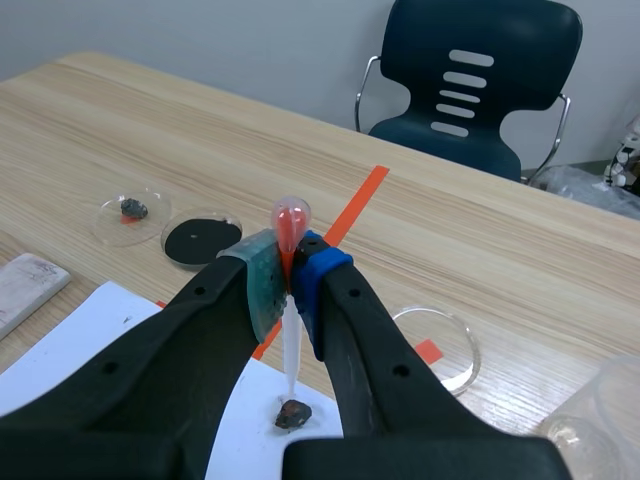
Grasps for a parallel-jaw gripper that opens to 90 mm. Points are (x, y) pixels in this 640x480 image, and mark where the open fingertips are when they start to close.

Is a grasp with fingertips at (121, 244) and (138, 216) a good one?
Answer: No

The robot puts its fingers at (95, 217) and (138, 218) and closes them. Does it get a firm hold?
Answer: No

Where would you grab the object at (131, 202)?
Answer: [[124, 230], [142, 198]]

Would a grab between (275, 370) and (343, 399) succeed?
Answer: No

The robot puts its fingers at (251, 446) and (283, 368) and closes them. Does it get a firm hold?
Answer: No

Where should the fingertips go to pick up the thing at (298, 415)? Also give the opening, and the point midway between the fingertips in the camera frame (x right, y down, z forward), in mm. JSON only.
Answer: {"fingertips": [[258, 400], [329, 435]], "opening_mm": 64, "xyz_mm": [-27, 146, 317]}

